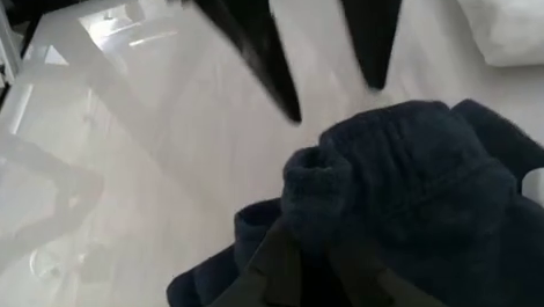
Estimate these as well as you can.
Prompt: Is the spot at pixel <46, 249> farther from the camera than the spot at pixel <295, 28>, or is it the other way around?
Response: The spot at pixel <295, 28>

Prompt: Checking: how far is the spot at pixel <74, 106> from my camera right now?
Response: 0.343 metres

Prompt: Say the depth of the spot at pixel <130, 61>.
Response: 0.361 metres

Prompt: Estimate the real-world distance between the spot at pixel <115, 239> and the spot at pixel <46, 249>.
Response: 0.054 metres

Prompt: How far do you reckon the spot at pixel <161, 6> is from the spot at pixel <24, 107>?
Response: 0.172 metres

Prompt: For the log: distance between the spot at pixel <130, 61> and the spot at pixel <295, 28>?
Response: 0.162 metres

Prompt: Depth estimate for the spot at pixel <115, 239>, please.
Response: 0.245 metres

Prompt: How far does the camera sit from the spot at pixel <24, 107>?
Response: 0.359 metres

